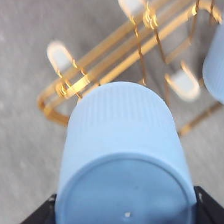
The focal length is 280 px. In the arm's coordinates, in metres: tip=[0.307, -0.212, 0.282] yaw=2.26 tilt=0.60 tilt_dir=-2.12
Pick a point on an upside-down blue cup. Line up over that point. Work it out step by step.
Upside-down blue cup: at (126, 181)
Going straight down, the gripper lands at: (129, 199)
Error right in the image ≈ 0.004 m
Error up in the image ≈ 0.007 m
Image right, in the arm's axes = (cos(yaw), sin(yaw)) = (cos(2.26), sin(2.26)) = (-0.636, 0.772)
Image up, in the arm's axes = (-sin(yaw), cos(yaw)) = (-0.772, -0.636)
Move = error right × image right + error up × image up = 0.004 × (-0.636, 0.772) + 0.007 × (-0.772, -0.636) = (-0.008, -0.001) m
New position = tip + move = (0.307, -0.212) + (-0.008, -0.001) = (0.299, -0.213) m
Distance to move = √((-0.008)² + (-0.001)²) = 0.008 m
Lined up already (within 0.02 m)? 0.008 < 0.02, so yes
